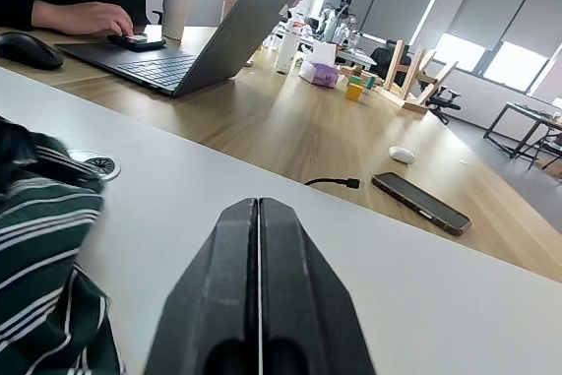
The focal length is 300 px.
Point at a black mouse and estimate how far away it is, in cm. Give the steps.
Location: (23, 48)
Edge pixels: (24, 64), (33, 36)
Span in pixels = sqrt((33 - 24)^2 + (64 - 36)^2) = 29 px
Actual span ≈ 4.4 cm
Distance = focal length * actual span / span in pixels = 300 * 4.4 / 29 = 45.5 cm
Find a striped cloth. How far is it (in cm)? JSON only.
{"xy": [21, 322], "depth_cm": 12.8}
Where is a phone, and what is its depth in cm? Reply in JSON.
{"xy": [442, 216], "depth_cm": 44.8}
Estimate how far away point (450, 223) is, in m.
0.433
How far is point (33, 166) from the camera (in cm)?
21.2
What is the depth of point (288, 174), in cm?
43.0
